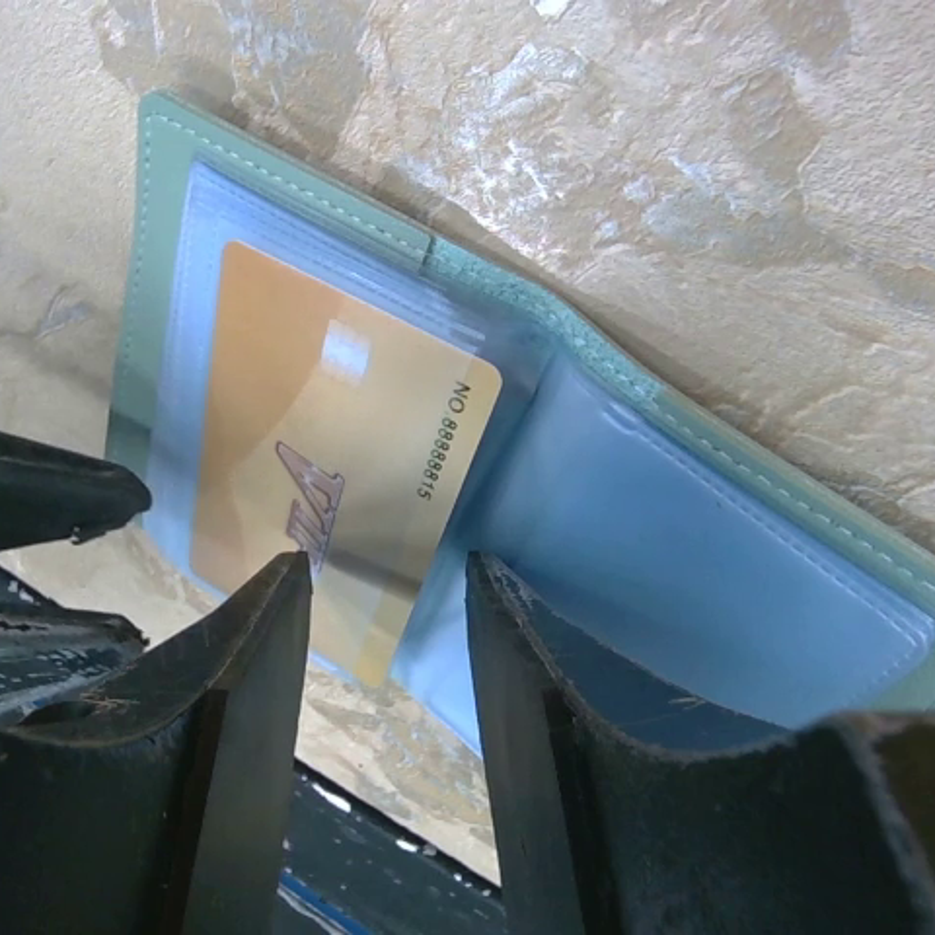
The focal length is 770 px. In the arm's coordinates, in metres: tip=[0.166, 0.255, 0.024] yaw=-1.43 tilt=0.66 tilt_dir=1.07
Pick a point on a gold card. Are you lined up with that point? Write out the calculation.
Gold card: pixel (347, 417)
Where the gripper would land if lowered vertically: (387, 568)
Gap right in the image ≈ -0.008 m
Gap up in the image ≈ 0.030 m
Image right, in the arm's axes = (cos(yaw), sin(yaw)) = (cos(-1.43), sin(-1.43)) = (0.140, -0.990)
Image up, in the arm's axes = (-sin(yaw), cos(yaw)) = (0.990, 0.140)
Move = gap right · image right + gap up · image up = -0.008 · (0.140, -0.990) + 0.030 · (0.990, 0.140) = (0.029, 0.012) m
Target = tip + move = (0.166, 0.255) + (0.029, 0.012) = (0.195, 0.267) m
Distance to move = √(0.029² + 0.012²) = 0.031 m
Lined up (within 0.02 m)? 0.031 ≥ 0.02, so no
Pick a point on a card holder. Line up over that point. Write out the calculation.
Card holder: pixel (698, 556)
Where the gripper would land if lowered vertically: (387, 568)
Gap right in the image ≈ 0.054 m
Gap up in the image ≈ 0.021 m
Image right, in the arm's axes = (cos(yaw), sin(yaw)) = (cos(-1.43), sin(-1.43)) = (0.140, -0.990)
Image up, in the arm's axes = (-sin(yaw), cos(yaw)) = (0.990, 0.140)
Move = gap right · image right + gap up · image up = 0.054 · (0.140, -0.990) + 0.021 · (0.990, 0.140) = (0.028, -0.051) m
Target = tip + move = (0.166, 0.255) + (0.028, -0.051) = (0.194, 0.204) m
Distance to move = √(0.028² + (-0.051)²) = 0.058 m
Lined up already (within 0.02 m)? 0.058 ≥ 0.02, so no
